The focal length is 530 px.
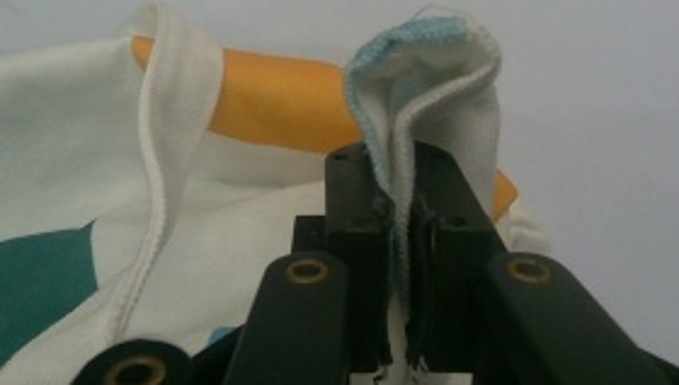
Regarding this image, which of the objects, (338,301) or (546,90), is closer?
(338,301)

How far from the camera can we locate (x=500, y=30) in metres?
0.241

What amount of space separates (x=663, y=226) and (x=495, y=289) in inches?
6.18

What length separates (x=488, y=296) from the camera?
0.230 feet

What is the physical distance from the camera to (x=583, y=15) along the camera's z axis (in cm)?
23.6

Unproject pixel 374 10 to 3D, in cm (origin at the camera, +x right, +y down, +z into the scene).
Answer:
(1.8, -9.2, 26.0)

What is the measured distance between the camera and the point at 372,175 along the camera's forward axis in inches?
3.76

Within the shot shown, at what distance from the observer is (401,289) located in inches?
3.51

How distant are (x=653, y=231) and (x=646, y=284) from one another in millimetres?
21

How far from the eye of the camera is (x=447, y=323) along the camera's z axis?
79 millimetres

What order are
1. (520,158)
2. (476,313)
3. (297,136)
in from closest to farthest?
(476,313) → (297,136) → (520,158)

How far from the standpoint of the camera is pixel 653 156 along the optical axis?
0.203 metres

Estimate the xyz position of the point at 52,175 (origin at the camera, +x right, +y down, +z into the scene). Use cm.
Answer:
(-11.5, -0.7, 21.1)

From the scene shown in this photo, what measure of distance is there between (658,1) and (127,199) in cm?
24.9

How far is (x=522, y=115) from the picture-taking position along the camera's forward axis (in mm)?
220

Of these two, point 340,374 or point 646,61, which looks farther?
point 646,61

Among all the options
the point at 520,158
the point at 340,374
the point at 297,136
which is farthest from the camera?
the point at 520,158

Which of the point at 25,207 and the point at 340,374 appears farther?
the point at 25,207

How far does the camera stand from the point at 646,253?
0.620 feet

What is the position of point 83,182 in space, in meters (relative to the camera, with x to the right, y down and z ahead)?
(-0.103, -0.004, 0.213)

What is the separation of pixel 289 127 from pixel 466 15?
119mm

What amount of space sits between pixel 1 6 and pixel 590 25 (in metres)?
0.339

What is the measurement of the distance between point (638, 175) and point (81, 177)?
219 millimetres
